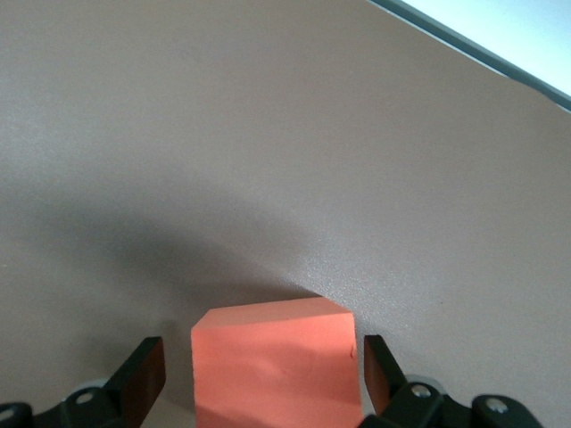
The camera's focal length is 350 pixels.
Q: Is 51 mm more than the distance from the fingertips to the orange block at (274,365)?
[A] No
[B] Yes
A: [B] Yes
